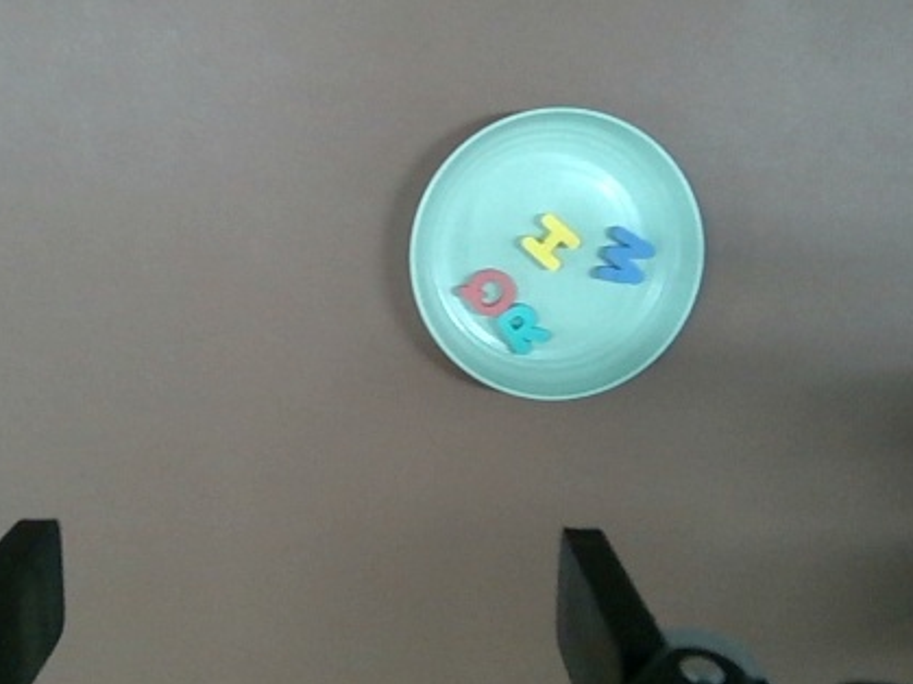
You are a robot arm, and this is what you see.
<question>Turn this picture through a half turn: is the blue zigzag letter then on the right or left of it?
Options: right | left</question>
<answer>left</answer>
<question>If the blue zigzag letter slid sideways at a constant speed, which way, right or left, would get it out of the photo sooner?
Options: left | right</question>
<answer>right</answer>
